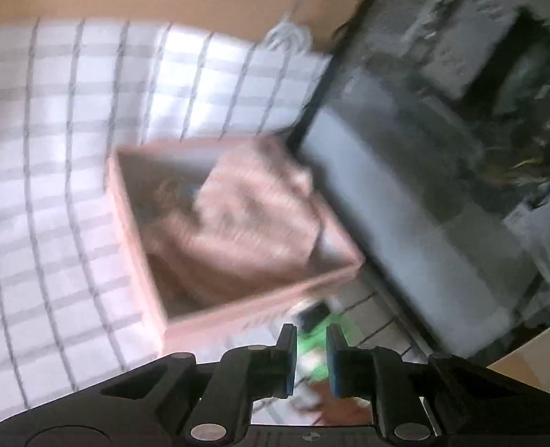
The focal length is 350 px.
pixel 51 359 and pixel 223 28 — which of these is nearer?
pixel 51 359

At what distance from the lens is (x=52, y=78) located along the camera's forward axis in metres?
0.240

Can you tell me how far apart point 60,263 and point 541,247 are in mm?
423

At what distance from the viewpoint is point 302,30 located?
0.337 m

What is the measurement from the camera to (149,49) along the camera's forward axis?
0.286 m

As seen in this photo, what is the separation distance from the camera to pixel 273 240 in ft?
0.972

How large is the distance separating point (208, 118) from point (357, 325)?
268 millimetres

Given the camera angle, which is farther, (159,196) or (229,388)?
(159,196)

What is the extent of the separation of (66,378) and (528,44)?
1.503 ft

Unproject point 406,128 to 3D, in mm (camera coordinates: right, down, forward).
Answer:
(127, -97, 316)

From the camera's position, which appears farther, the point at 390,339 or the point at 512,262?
the point at 390,339

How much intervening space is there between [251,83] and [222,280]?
20.1cm

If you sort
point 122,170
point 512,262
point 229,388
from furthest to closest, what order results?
point 122,170 → point 512,262 → point 229,388

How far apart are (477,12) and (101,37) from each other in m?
0.333

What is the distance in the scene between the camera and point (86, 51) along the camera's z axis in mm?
248

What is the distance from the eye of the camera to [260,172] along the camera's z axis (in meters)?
0.322

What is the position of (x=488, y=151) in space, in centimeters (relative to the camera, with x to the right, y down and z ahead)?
(18.4, -6.7, 25.5)

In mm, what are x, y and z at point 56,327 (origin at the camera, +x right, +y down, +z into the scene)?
(-183, 80, 233)

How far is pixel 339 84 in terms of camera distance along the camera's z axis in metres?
0.364

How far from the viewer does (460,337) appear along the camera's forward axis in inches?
12.02

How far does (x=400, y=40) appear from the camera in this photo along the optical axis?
291mm

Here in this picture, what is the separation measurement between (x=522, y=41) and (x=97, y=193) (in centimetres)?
41.8

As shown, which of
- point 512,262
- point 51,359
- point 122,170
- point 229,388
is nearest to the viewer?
point 229,388
